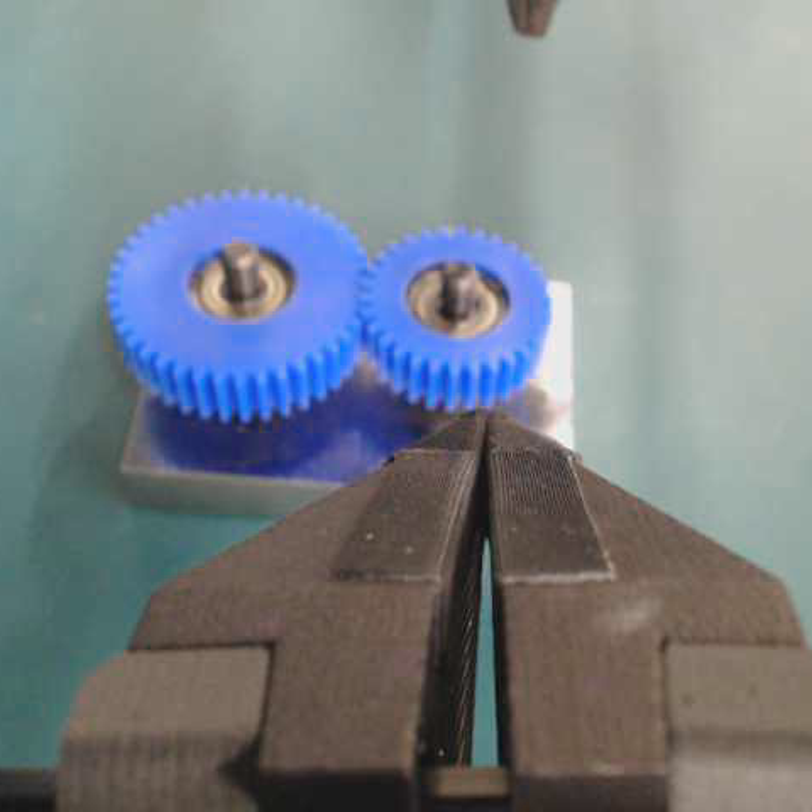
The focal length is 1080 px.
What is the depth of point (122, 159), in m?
0.468
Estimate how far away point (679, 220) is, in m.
0.482
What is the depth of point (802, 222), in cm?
49.0
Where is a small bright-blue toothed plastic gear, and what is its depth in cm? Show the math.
Pixel: (227, 371)
Edges: (107, 294), (358, 318)
Apparent size = √((358 − 107)² + (318 − 294)²) = 252 px
Real size ≈ 8.0 cm
Depth = focal length × real size ÷ apparent size = 1080 × 8.0 ÷ 252 = 34.3 cm
